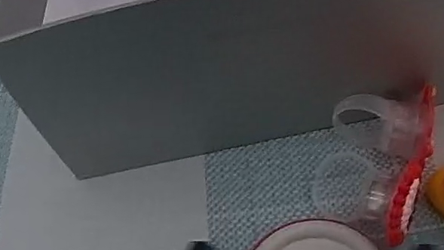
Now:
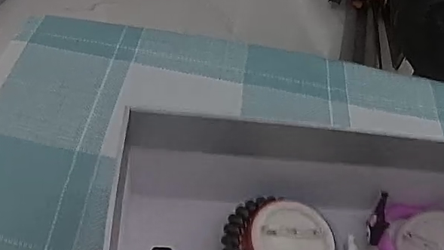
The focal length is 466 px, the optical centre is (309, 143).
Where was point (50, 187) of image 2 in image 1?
hidden
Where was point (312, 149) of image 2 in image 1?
out of view
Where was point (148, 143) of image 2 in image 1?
out of view
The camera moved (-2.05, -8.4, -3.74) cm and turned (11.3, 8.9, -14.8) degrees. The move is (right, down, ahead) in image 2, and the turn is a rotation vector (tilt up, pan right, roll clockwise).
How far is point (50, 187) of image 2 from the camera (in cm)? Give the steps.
In image 1: hidden, so can't triangulate
Depth by eye: about 20.6 cm
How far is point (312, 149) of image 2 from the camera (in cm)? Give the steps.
In image 1: out of view, so can't triangulate
Depth by eye: about 21.0 cm
